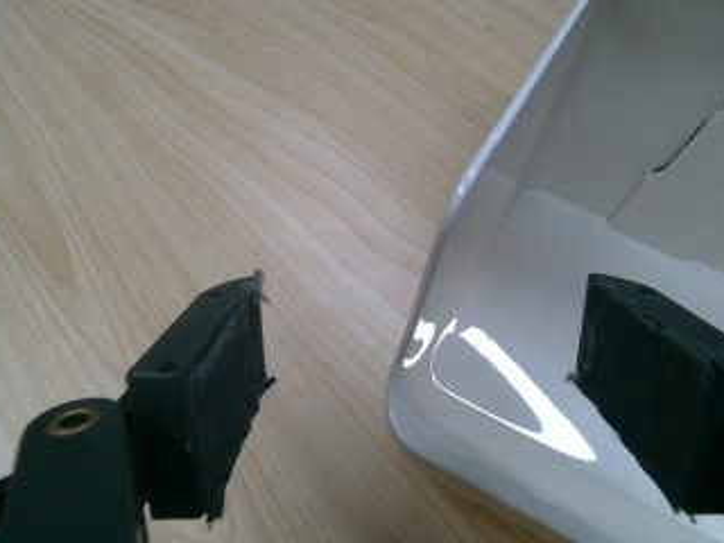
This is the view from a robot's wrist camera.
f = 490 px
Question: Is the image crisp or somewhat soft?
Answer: Somewhat soft and grainy

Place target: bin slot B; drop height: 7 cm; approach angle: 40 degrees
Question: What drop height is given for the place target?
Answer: 7 cm

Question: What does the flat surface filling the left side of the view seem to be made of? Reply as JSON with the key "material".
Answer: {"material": "wood or wood-look laminate"}

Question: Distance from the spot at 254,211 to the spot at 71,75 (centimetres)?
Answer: 13.9 centimeters

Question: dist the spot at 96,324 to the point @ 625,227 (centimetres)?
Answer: 22.8 centimeters

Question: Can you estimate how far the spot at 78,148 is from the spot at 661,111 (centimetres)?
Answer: 25.6 centimeters

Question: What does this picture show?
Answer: A glossy white open container sits on a light wood-grain surface, seen between the two dark jaws of a gripper.

